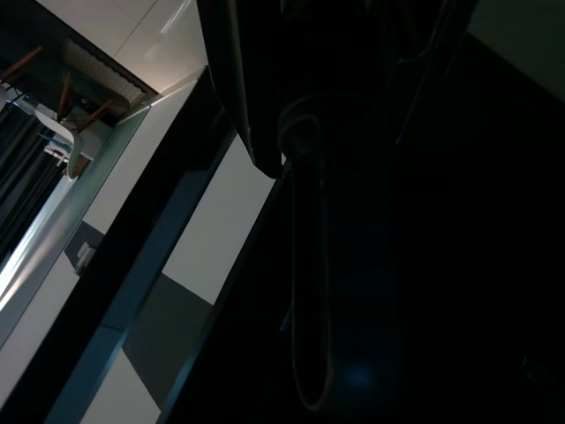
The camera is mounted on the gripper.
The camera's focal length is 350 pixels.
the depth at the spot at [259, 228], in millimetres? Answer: 762 millimetres, roughly.
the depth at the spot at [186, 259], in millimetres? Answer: 929 millimetres, roughly.
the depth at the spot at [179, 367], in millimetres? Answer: 721 millimetres, roughly.
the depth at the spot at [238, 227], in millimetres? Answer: 828 millimetres, roughly.
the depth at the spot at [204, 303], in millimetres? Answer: 767 millimetres, roughly.
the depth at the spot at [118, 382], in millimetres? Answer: 864 millimetres, roughly.
